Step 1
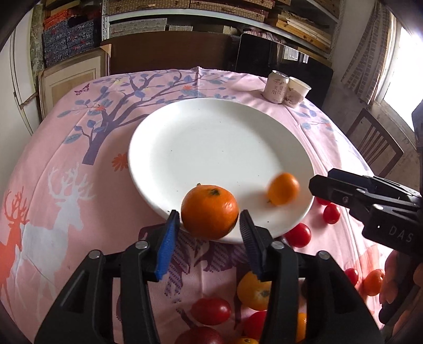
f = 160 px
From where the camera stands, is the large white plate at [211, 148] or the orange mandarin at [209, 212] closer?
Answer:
the orange mandarin
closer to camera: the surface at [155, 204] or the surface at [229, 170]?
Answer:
the surface at [155, 204]
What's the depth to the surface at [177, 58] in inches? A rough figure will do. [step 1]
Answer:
about 34 inches
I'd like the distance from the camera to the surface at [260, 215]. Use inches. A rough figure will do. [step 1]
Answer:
about 7 inches
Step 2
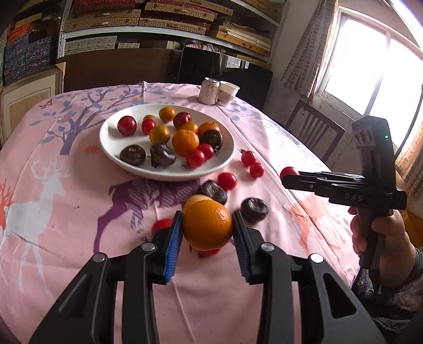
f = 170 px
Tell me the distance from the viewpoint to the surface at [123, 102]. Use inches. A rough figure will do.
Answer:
about 17 inches
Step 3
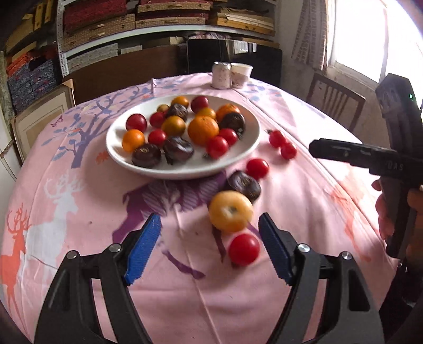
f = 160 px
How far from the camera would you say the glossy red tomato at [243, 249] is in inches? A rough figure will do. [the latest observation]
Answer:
about 5 inches
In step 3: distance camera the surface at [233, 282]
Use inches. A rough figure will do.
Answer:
about 5 inches
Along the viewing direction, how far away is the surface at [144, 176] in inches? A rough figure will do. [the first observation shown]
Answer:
about 7 inches
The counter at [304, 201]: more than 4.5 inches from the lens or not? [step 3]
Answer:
yes
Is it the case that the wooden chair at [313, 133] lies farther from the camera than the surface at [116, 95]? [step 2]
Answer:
yes
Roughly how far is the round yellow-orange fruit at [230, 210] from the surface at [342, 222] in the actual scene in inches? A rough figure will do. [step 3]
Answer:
about 7 inches
